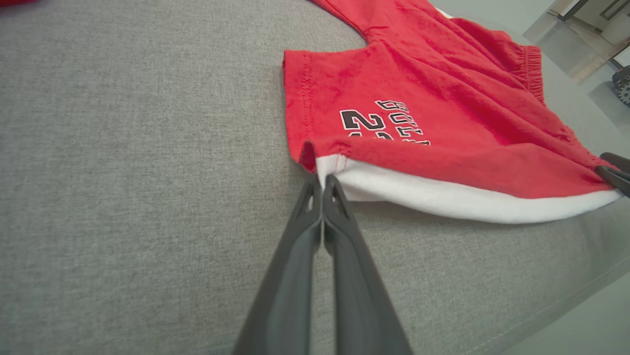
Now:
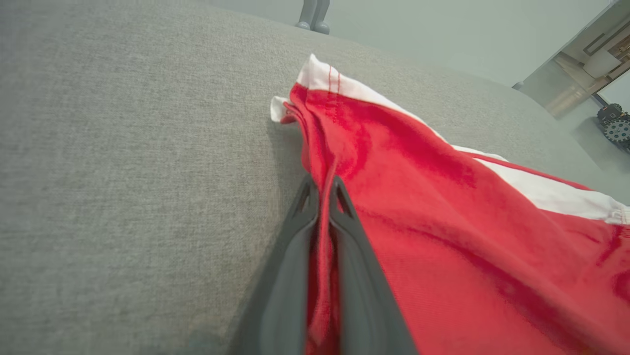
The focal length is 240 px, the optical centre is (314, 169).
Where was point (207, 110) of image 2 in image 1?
out of view
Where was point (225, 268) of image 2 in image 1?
[242, 49]
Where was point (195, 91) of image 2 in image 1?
out of view
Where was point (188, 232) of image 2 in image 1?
[220, 32]
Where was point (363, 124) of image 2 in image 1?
out of view
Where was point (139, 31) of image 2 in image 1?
out of view
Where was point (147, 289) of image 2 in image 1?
[199, 48]
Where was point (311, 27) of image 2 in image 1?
out of view
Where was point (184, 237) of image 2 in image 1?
[218, 33]
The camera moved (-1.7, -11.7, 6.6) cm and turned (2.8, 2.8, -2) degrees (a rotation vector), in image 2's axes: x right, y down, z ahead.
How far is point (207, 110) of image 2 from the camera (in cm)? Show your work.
In image 1: out of view, so can't triangulate
Depth by eye ≈ 14.0 cm
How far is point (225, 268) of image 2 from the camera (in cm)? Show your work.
In image 1: (242, 49)
Lens distortion: small
With the camera's turn undone = (242, 49) rotated by (-2.8, -2.8, 2) degrees = (235, 59)
Shift in y = 59 - 268 = -209 px
Pixels from centre = 59 - 169 = -110 px
Depth = (focal length * move down - pixels from centre * move ahead) / shift = (240 * (-11.7) - (-110) * 6.6) / (-209) = (-2808 - (-726)) / (-209) = -2082 / (-209) = 10.0 cm
